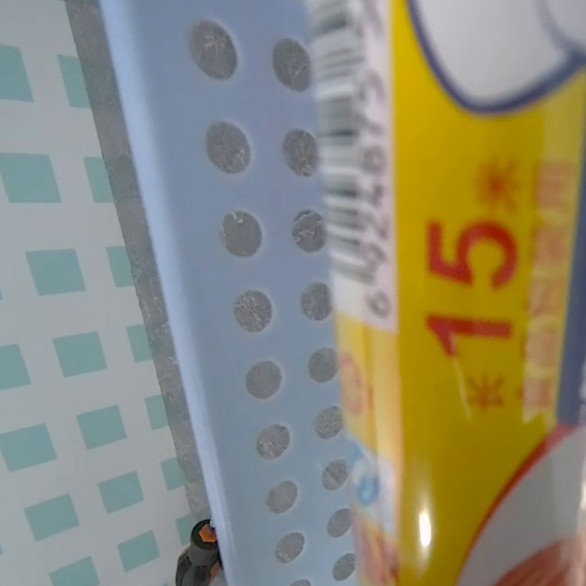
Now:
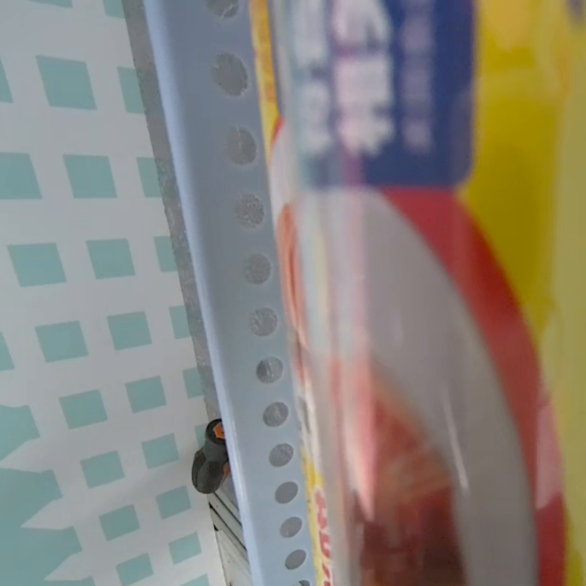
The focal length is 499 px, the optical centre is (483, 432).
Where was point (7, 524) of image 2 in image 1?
out of view
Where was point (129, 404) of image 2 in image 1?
[103, 506]
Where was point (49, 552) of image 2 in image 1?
out of view
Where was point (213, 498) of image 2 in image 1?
out of view
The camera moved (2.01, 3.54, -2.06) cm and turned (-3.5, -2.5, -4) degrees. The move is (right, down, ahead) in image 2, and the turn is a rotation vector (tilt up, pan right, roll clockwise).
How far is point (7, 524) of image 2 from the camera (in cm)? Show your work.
Match in image 1: out of view, so can't triangulate
Depth: about 44.3 cm
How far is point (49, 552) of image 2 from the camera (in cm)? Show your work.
Match in image 1: out of view, so can't triangulate
Depth: about 47.3 cm
